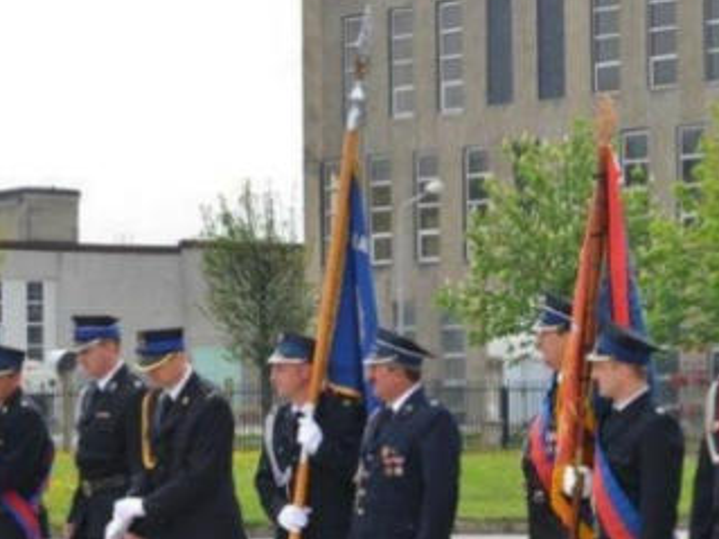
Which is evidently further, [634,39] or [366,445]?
[634,39]

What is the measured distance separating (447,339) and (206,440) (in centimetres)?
6391

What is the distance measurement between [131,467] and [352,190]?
6.16ft

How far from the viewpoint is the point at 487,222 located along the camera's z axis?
210 ft

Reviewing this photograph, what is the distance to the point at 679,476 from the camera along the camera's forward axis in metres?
11.6

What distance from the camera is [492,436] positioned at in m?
70.2

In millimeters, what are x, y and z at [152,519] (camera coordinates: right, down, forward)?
(-1020, 1234, 13587)

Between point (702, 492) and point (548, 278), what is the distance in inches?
1988

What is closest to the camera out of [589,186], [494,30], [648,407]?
[648,407]

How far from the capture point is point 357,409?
44.4 ft

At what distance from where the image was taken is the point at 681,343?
59.3 metres

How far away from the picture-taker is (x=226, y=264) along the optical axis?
7067 cm

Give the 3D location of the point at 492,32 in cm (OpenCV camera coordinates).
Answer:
(357, -636, 7343)

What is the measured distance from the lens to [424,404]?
12.9 m

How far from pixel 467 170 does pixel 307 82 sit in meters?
6.89

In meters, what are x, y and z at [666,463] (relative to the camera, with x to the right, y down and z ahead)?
(1.29, 0.82, 11.45)

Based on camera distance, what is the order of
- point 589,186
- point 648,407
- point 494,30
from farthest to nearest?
point 494,30 → point 589,186 → point 648,407

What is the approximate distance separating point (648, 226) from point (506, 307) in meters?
4.45

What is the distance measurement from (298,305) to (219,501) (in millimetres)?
56022

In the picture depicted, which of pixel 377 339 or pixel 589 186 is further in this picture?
pixel 589 186

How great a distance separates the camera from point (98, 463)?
14.4 m

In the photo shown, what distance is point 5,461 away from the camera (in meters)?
15.2

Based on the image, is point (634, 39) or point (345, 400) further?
point (634, 39)
